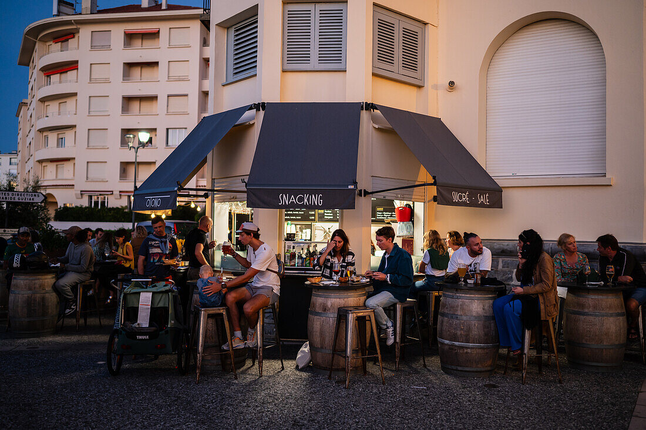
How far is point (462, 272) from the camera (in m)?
6.621
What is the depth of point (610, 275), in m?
7.016
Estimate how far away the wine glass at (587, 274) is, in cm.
734.8
